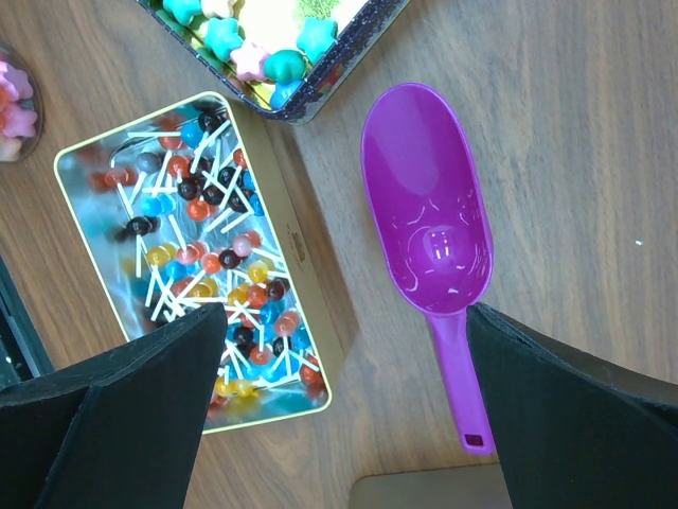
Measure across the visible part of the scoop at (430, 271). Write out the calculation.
True size ~ 5.5 cm
Edges: (393, 281), (492, 257)
Apparent size = sqrt((492 - 393)**2 + (281 - 257)**2) = 102 px
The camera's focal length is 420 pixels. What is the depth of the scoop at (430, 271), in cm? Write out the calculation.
Depth = focal length * true size / apparent size = 420 * 5.5 / 102 = 22.6 cm
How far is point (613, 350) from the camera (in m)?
0.264
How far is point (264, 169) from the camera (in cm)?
23.7
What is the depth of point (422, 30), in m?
0.237
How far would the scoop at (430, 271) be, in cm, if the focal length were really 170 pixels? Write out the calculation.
Depth = focal length * true size / apparent size = 170 * 5.5 / 102 = 9.2 cm
